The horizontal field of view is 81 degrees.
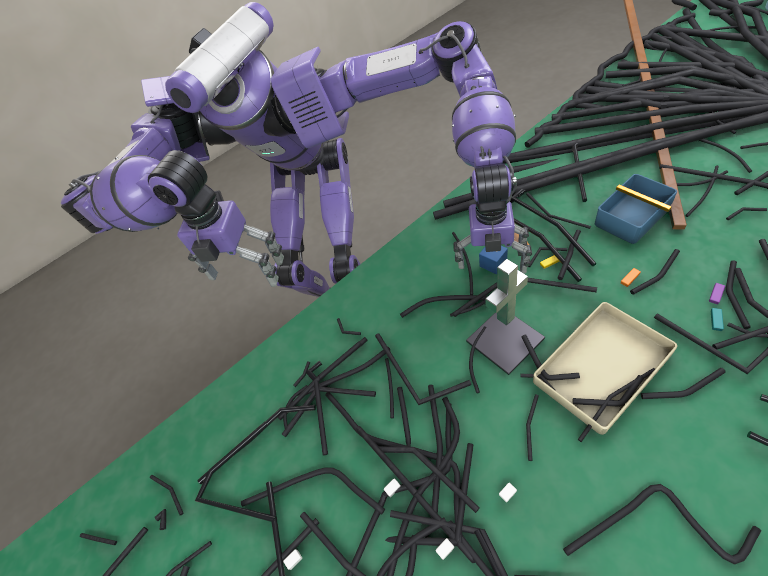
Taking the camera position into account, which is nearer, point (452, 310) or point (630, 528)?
point (630, 528)

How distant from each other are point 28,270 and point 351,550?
9.275ft

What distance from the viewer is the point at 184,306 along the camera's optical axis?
2.275 metres

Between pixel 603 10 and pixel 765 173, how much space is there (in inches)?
109.45

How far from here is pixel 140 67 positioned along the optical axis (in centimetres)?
248.1

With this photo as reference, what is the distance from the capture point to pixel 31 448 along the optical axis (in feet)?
6.392

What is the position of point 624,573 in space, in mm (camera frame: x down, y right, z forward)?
(451, 380, 706)

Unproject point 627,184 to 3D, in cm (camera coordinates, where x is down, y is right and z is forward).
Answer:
(-26.1, 61.3, 112.4)

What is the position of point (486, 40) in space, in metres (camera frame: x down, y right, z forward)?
(-1.815, 0.752, 3.276)

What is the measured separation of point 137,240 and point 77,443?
122.6 centimetres

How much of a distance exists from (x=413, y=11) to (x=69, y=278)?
305.3cm

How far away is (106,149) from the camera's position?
2.585 meters

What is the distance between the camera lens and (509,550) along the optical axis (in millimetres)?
753

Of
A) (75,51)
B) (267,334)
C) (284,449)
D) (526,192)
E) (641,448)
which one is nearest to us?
(641,448)

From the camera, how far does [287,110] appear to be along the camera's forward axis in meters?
1.060

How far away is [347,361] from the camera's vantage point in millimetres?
1032

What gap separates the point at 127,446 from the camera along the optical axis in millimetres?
1862

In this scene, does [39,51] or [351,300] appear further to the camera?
[39,51]

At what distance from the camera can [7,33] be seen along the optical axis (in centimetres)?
206.8

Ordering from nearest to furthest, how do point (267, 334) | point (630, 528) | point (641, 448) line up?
point (630, 528), point (641, 448), point (267, 334)

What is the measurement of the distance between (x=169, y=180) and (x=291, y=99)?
473 millimetres

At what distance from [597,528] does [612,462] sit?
122 mm

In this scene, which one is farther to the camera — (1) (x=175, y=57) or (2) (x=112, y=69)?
(1) (x=175, y=57)
